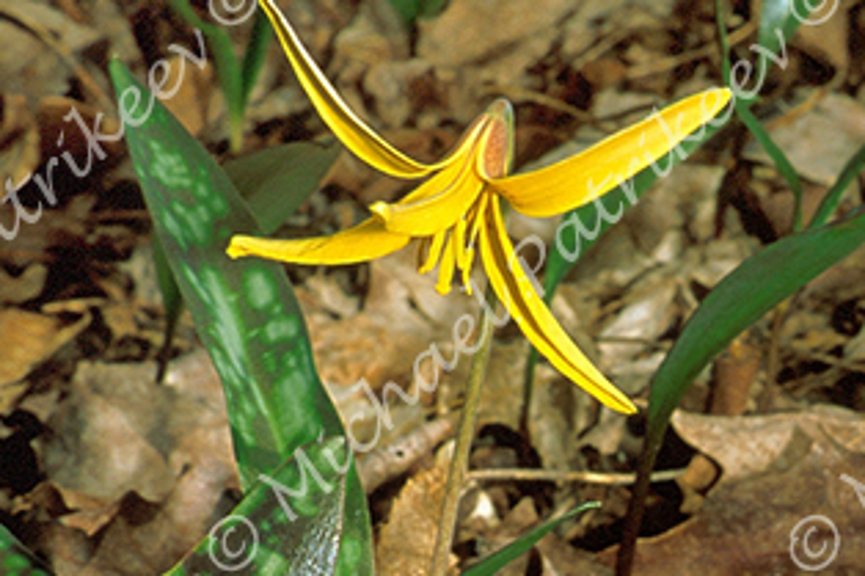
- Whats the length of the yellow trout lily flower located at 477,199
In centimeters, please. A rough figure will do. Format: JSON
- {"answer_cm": 5}
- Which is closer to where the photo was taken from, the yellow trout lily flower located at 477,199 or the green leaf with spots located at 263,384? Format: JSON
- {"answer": "yellow trout lily flower"}
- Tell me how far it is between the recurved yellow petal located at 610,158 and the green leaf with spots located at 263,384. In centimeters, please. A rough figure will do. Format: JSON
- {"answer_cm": 9}
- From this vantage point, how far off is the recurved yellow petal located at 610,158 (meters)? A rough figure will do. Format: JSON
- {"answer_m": 0.22}
